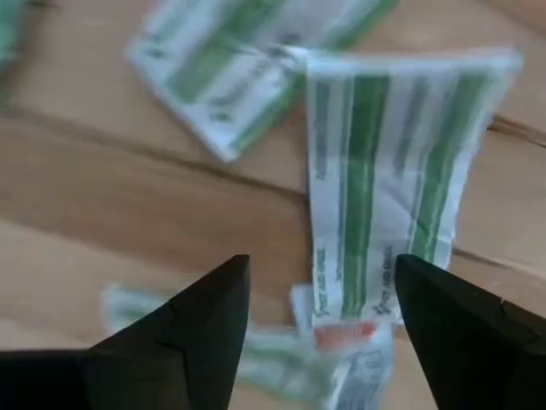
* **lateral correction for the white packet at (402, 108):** right
